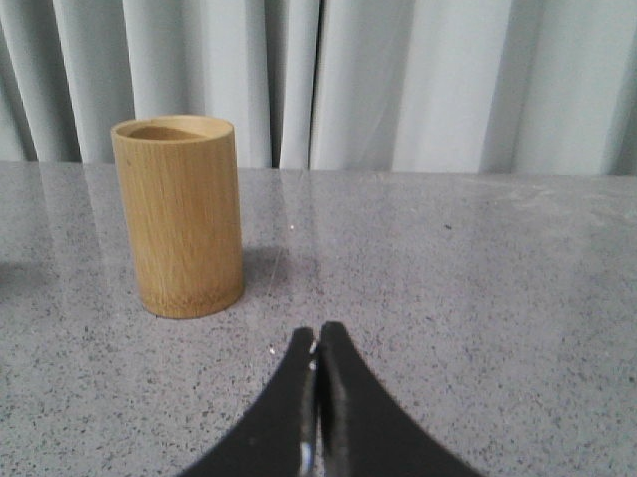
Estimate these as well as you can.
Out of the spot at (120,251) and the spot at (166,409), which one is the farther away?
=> the spot at (120,251)
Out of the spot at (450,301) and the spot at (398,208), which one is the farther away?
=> the spot at (398,208)
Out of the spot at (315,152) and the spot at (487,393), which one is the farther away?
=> the spot at (315,152)
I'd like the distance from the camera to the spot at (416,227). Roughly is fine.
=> 51 cm
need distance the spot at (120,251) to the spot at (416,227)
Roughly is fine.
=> 29 cm
